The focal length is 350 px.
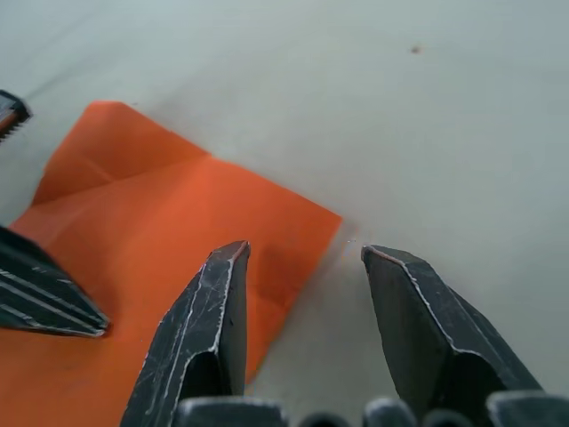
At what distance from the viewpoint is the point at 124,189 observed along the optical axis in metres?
0.155

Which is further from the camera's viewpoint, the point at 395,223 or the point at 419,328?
the point at 395,223

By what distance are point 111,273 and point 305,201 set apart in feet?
0.256

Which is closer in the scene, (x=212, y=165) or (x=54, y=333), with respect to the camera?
(x=54, y=333)

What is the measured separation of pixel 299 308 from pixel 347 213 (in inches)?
1.51

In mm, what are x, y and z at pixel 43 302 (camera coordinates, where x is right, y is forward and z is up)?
(-75, 107, -29)

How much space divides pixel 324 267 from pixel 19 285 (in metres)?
0.096

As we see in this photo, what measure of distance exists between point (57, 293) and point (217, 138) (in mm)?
94

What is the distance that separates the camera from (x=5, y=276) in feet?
0.346

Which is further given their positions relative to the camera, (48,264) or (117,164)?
(117,164)

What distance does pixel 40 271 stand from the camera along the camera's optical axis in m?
0.109

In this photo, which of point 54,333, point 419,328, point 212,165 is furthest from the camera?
point 212,165

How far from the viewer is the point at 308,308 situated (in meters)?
0.110

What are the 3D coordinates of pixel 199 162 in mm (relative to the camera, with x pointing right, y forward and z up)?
(-39, 158, 22)

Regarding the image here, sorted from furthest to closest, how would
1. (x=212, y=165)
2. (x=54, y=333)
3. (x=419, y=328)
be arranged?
(x=212, y=165) → (x=54, y=333) → (x=419, y=328)

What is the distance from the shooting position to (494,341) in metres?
0.061

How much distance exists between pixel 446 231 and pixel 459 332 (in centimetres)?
6.1

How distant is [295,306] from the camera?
4.39 inches

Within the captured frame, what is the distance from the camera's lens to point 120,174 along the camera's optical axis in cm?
16.0

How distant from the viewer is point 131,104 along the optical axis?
0.679 feet

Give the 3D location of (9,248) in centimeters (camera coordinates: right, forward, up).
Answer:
(-8.8, 11.0, -1.2)

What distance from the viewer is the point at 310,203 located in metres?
0.131

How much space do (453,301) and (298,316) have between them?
5.3 centimetres
